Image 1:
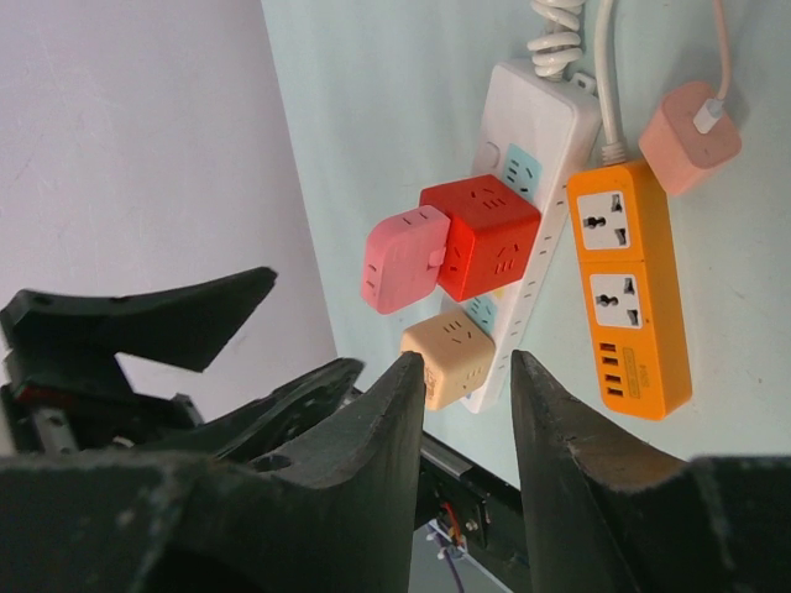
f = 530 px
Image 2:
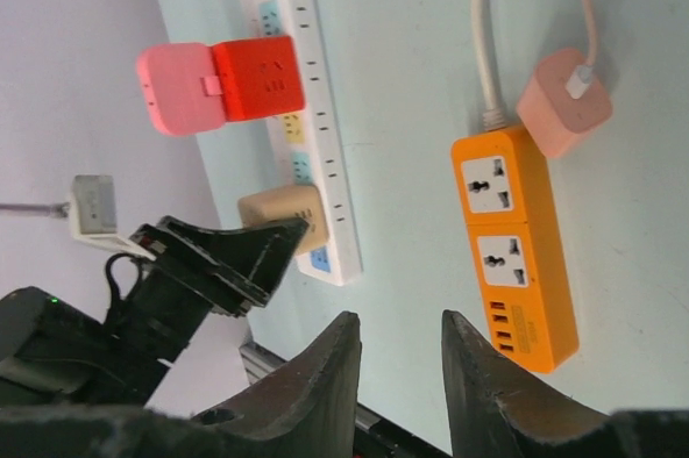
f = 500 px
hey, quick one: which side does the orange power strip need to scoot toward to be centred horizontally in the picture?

left

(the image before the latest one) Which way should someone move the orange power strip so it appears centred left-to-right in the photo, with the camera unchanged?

left

